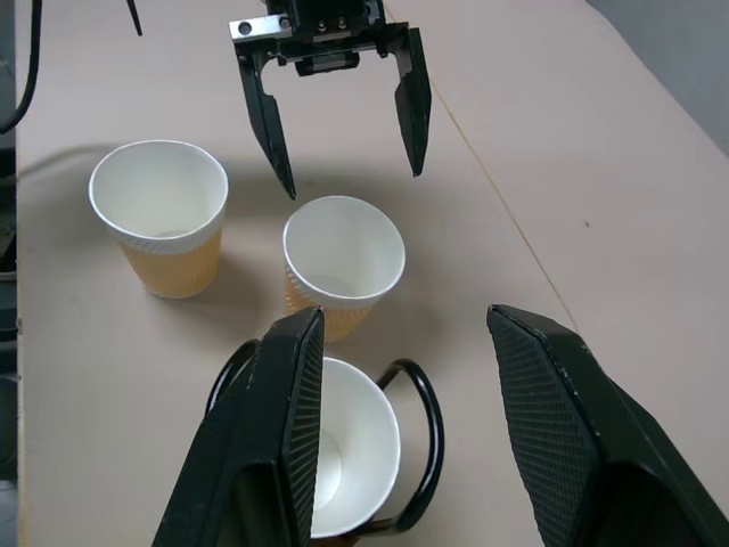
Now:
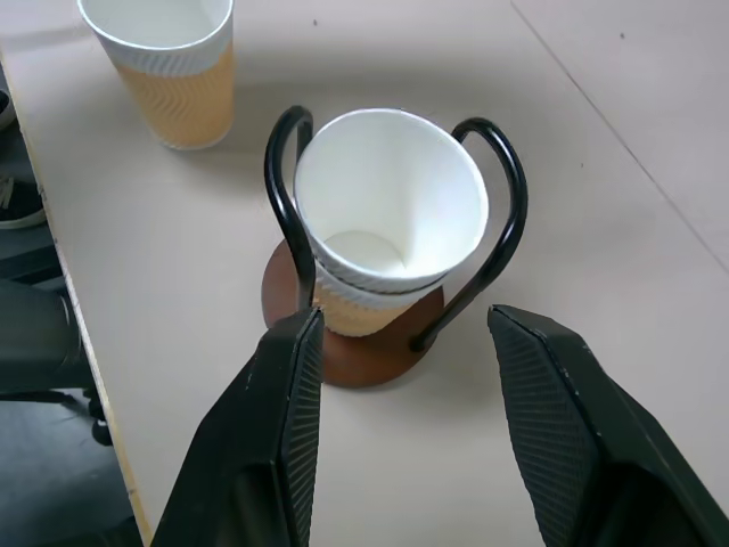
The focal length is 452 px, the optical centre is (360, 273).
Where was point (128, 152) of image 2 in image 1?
[111, 291]
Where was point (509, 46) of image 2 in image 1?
[484, 223]
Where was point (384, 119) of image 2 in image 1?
moved
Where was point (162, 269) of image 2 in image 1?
[116, 417]
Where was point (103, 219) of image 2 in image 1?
[71, 357]
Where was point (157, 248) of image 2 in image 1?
[117, 395]
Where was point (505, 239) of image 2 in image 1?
[423, 485]
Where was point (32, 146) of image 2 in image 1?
[23, 275]
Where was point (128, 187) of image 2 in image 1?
[103, 327]
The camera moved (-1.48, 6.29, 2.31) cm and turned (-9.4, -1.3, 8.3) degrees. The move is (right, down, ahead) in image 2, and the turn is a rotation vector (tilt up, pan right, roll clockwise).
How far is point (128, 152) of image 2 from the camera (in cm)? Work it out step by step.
Same point in image 1: (111, 291)
Lens distortion: small
Without the rotation = (111, 291) rotated by (9.4, 1.3, -8.3) degrees = (124, 252)
Shift in y = 252 - 152 = 100 px
Pixels from centre = 252 - 273 = -21 px
Depth = (focal length · move down - pixels from centre · move ahead) / shift = (452 · 6.29 - (-21) · 2.31) / 100 = (2843.08 - (-48.51)) / 100 = 2891.59 / 100 = 28.9 cm
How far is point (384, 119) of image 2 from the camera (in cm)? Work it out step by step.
Same point in image 1: it moved, so can't triangulate
Depth ≈ 18.1 cm
